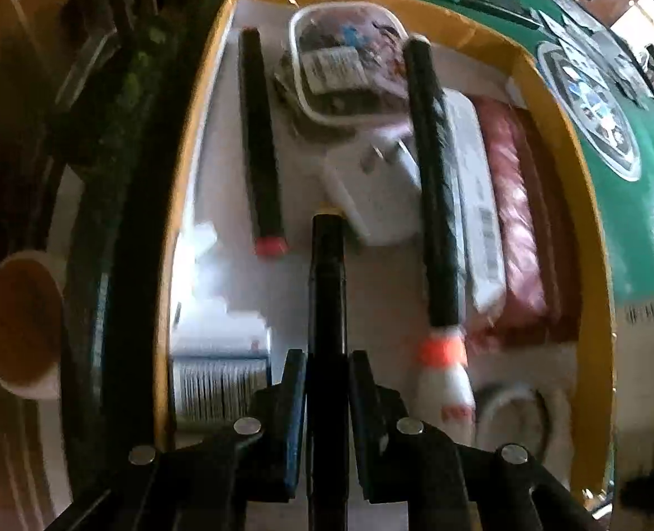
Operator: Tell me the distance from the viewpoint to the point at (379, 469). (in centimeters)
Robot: The camera is 6.7 cm from the point at (379, 469).
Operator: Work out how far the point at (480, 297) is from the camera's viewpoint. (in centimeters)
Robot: Around 14.0 cm.
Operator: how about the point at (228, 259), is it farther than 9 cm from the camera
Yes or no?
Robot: yes
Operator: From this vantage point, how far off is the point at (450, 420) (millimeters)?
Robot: Looks like 125 mm.
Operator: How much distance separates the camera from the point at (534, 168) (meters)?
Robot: Approximately 0.174 m.
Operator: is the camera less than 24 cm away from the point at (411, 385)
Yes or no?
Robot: yes
